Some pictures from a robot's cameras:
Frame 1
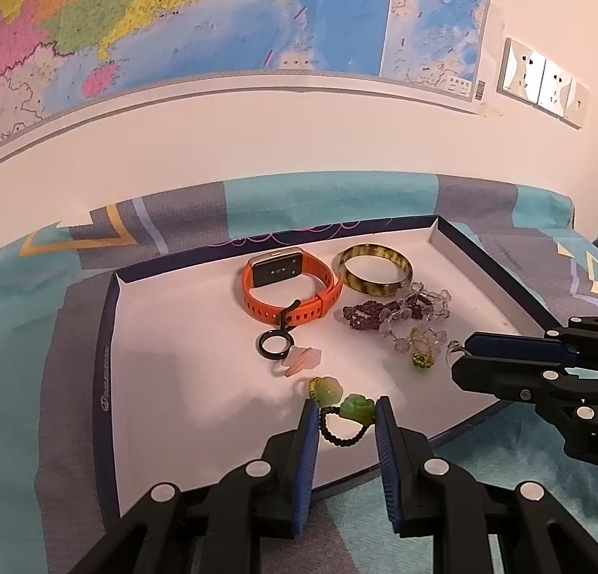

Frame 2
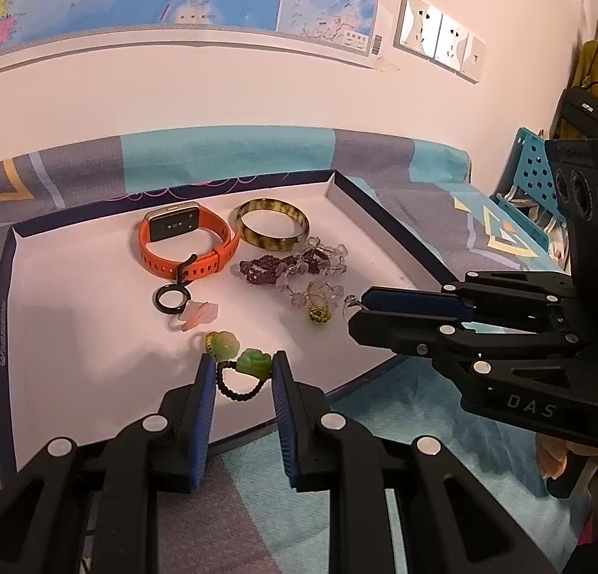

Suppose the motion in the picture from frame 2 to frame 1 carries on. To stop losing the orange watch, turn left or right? right
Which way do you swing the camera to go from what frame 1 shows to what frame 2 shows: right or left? right
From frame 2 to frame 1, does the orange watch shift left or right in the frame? right
